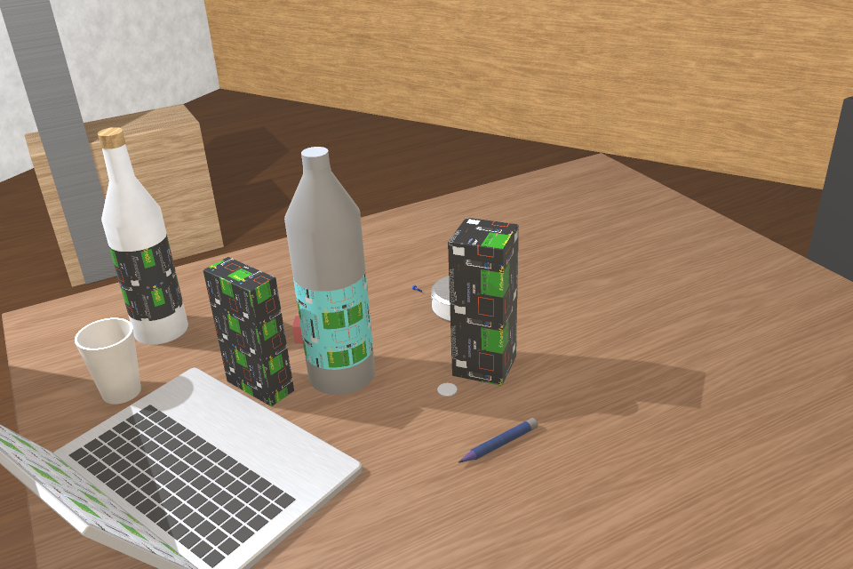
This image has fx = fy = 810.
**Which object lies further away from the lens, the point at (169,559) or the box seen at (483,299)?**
the box seen at (483,299)

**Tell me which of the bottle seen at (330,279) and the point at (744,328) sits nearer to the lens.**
the bottle seen at (330,279)

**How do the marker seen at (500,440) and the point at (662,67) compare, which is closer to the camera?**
the marker seen at (500,440)

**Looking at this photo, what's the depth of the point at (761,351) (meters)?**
1.068 m

